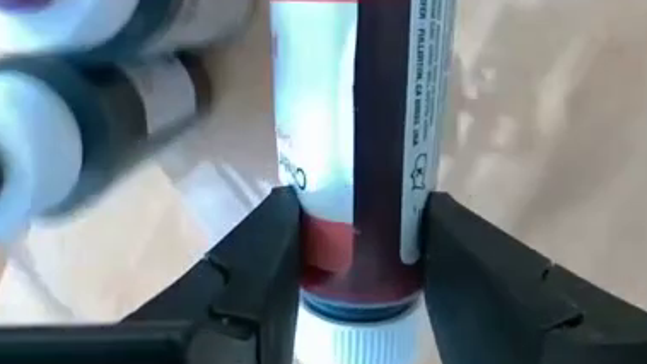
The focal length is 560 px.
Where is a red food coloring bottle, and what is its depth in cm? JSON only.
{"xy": [361, 69], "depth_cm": 8.4}
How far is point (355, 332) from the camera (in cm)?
9.7
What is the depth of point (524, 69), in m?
0.171
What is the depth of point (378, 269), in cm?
9.3
